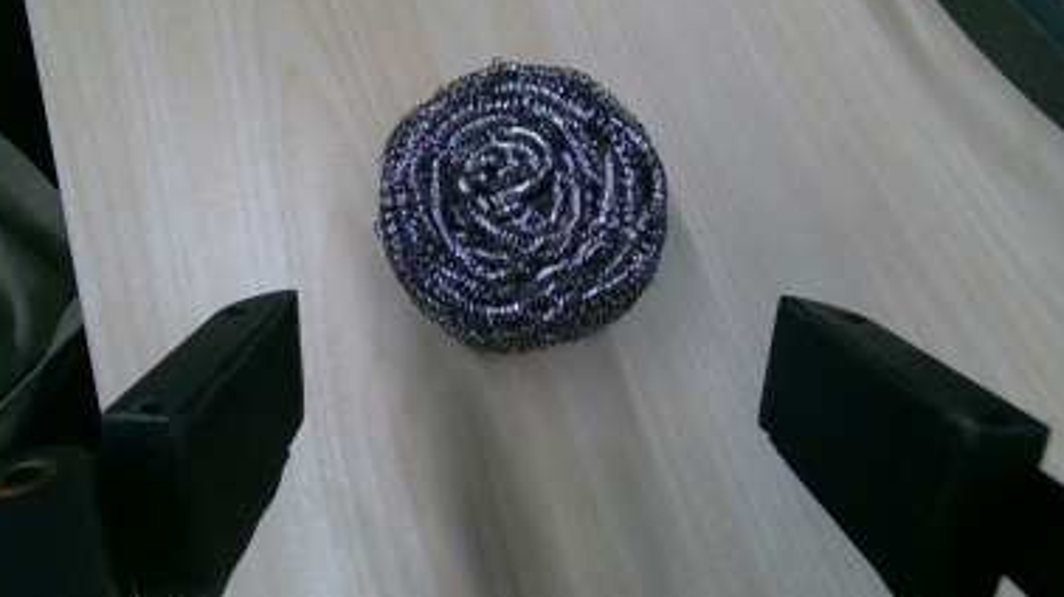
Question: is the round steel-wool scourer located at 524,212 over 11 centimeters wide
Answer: no

